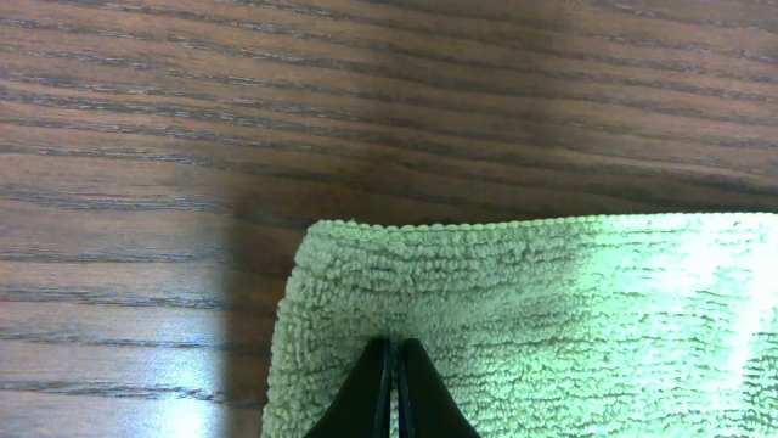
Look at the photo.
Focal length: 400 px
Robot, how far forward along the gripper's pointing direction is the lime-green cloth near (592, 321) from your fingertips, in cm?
~0.7 centimeters
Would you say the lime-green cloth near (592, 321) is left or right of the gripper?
right
